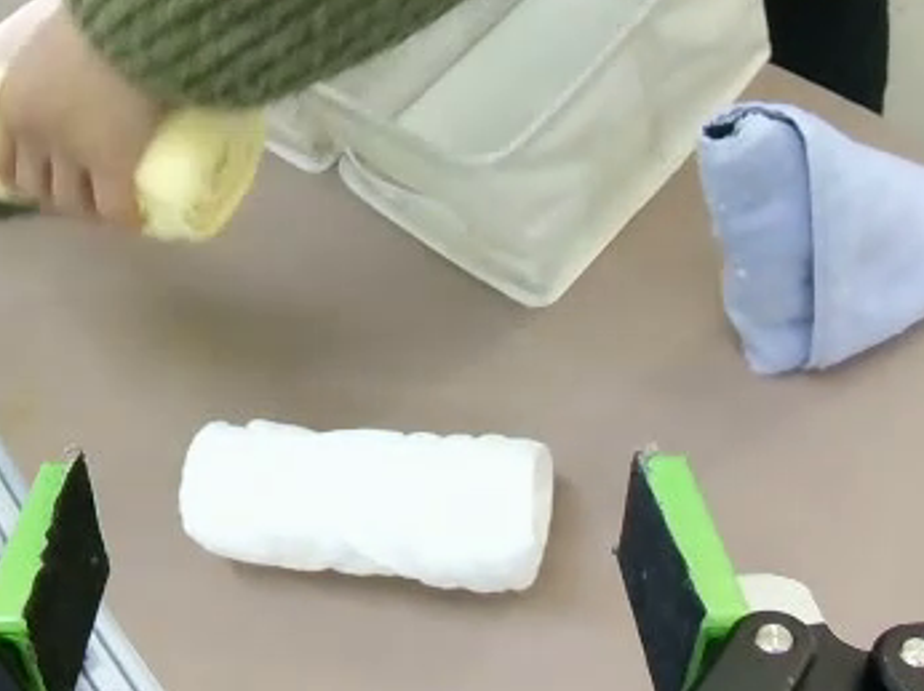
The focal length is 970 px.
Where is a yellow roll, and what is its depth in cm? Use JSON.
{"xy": [188, 142], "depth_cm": 39.4}
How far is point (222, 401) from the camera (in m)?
0.66
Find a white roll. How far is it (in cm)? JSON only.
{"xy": [449, 513], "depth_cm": 47.2}
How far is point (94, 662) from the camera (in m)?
0.73
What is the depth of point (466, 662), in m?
0.50
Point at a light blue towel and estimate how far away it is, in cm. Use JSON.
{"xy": [853, 241], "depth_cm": 44.6}
